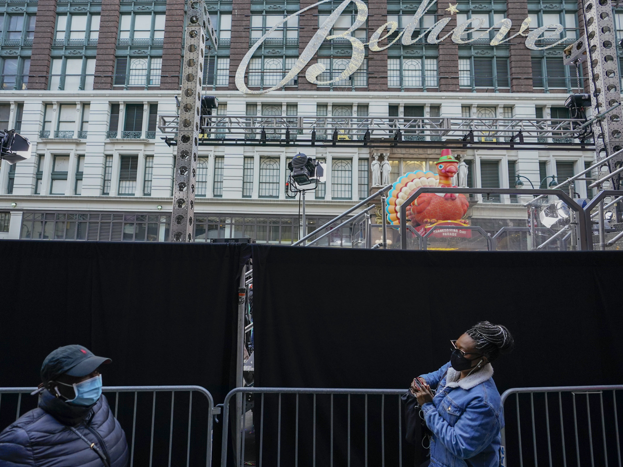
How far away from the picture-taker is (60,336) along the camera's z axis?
13.7 feet

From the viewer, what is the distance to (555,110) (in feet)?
92.5

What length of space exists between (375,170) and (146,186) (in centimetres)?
1517

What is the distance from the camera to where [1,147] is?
11669 millimetres

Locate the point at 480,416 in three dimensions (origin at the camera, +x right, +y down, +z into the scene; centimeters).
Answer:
(96, 104, 236)

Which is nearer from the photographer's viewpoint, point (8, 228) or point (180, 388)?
point (180, 388)

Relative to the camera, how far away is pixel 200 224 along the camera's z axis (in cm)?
2701

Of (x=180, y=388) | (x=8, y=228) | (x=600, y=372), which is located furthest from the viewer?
(x=8, y=228)

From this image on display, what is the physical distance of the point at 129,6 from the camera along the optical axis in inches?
1145

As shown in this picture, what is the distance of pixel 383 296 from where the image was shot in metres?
4.54

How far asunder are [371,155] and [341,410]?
2418 centimetres

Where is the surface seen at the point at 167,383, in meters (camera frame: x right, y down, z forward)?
(-1.51, 1.58, 4.21)

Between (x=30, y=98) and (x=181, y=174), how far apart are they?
25703 mm

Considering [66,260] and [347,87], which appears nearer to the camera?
[66,260]

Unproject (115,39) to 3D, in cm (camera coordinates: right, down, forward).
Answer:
(-1394, -1382, 2861)

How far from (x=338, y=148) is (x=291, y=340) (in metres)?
23.8

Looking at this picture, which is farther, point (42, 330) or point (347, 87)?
point (347, 87)

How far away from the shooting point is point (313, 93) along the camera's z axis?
2785 centimetres

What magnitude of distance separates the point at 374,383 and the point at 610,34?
32.7 feet

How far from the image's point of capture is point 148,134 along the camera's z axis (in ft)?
90.0

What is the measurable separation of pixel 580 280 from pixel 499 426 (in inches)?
118

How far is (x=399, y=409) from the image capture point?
13.8ft

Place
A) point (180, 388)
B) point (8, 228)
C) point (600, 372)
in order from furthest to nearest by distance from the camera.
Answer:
1. point (8, 228)
2. point (600, 372)
3. point (180, 388)
